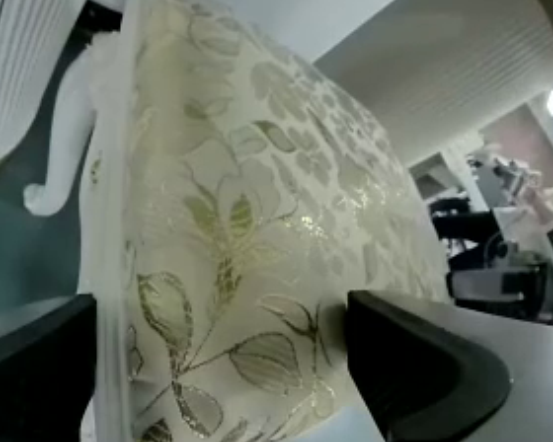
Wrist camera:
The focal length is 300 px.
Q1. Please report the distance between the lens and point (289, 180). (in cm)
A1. About 12.7 cm from the camera.

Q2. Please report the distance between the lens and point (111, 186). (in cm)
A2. About 9.0 cm from the camera.

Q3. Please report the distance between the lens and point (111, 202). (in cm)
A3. About 8.9 cm from the camera.

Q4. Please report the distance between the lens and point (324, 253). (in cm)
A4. About 12.9 cm from the camera.

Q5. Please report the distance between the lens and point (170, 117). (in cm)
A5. About 9.8 cm from the camera.

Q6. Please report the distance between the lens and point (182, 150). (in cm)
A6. About 9.8 cm from the camera.

